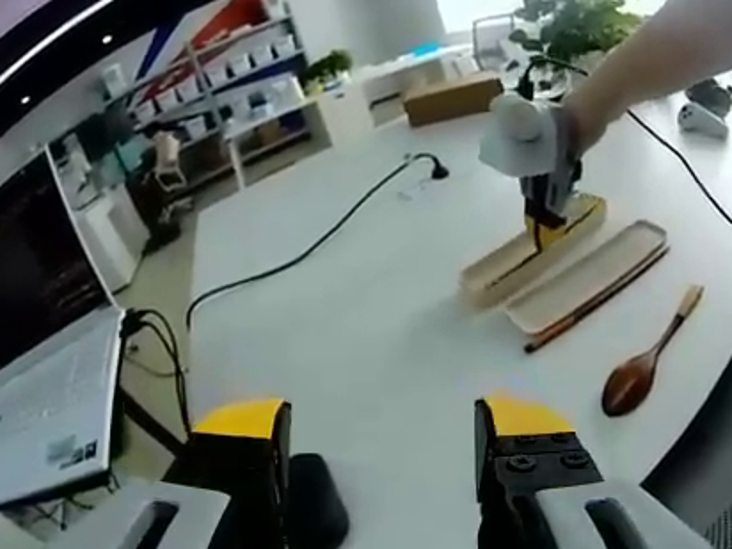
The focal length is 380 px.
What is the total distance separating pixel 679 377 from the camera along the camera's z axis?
23.1cm

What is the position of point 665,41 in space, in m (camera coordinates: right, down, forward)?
(0.250, -0.189, 0.193)

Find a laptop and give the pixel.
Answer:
[34, 395]

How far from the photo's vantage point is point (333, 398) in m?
0.38

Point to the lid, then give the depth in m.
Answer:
(594, 276), 0.366 m

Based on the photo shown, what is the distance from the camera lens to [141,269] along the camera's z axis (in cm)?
338.7

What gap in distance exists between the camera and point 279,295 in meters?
0.57

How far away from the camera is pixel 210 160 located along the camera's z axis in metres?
4.69

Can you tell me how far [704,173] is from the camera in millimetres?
407

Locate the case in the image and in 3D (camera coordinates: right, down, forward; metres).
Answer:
(525, 251), at (0.196, -0.026, 0.436)

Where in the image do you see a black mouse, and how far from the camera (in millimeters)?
(310, 501), 261 millimeters

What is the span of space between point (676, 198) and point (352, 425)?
0.53m

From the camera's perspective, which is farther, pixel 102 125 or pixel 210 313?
pixel 102 125

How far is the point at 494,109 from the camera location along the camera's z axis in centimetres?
29.8

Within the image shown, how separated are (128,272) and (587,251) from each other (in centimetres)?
379.2

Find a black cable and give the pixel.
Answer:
(304, 256)

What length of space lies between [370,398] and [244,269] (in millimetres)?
422

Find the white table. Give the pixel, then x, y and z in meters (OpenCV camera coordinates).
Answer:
(375, 317), at (0.011, 0.052, 0.458)

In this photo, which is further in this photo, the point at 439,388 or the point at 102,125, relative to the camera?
the point at 102,125

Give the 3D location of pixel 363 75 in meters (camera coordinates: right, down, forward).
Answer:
(-0.051, -1.736, 2.976)

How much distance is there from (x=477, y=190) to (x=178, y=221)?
13.650ft

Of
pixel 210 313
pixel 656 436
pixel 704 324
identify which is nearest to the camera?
pixel 656 436

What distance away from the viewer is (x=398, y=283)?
0.50 metres
